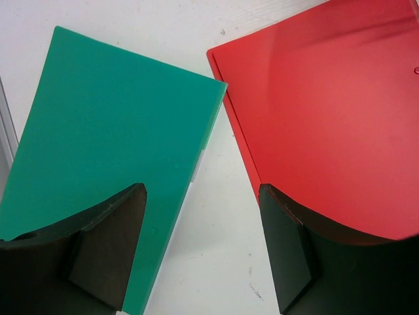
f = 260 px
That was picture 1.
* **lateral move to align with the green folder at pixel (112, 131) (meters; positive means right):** -0.12
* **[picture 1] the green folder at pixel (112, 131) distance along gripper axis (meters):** 0.15
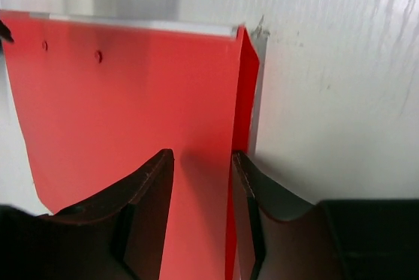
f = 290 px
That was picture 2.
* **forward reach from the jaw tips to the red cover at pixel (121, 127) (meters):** 0.04
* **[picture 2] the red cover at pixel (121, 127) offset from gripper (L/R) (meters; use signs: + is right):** -0.06
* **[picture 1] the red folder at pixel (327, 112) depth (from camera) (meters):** 0.31
